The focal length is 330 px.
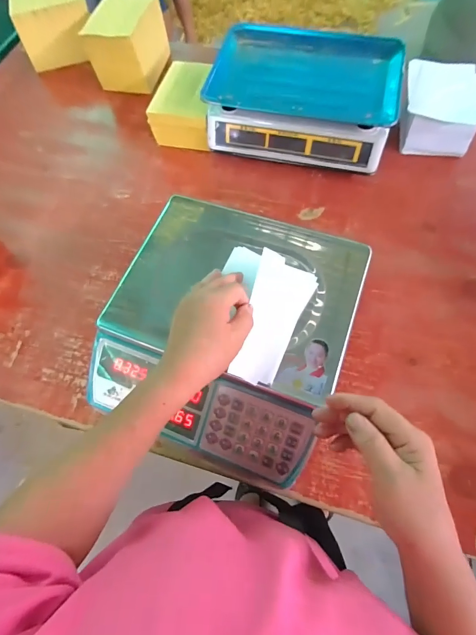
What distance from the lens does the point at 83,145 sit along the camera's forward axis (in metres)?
0.73

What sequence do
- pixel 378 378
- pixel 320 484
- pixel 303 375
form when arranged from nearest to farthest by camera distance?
pixel 303 375
pixel 320 484
pixel 378 378

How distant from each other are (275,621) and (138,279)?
0.37 metres

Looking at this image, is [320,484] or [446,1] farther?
[446,1]

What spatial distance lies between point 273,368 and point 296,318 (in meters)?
0.07

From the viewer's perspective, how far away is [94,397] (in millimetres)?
436

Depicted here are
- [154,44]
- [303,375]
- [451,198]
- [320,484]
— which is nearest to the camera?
[303,375]

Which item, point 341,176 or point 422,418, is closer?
point 422,418

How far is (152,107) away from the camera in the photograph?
614mm

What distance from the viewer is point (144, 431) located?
299 mm

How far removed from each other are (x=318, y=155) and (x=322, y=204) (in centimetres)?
8.6

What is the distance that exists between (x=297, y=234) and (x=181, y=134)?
0.35 metres

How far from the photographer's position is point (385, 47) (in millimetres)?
605

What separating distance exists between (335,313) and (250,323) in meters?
0.12

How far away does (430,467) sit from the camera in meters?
0.27

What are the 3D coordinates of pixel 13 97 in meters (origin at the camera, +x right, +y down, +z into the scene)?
(-0.500, -0.489, 0.739)

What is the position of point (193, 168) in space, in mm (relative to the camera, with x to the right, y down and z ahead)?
(-86, -289, 644)

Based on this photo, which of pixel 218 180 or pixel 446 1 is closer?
pixel 218 180

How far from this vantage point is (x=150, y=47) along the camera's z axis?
2.323 ft

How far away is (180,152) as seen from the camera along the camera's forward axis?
0.67 m

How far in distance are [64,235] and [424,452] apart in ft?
2.08

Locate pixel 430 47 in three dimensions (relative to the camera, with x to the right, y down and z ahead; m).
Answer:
(1.038, -1.456, 1.792)

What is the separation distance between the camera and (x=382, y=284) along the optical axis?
1.682 ft
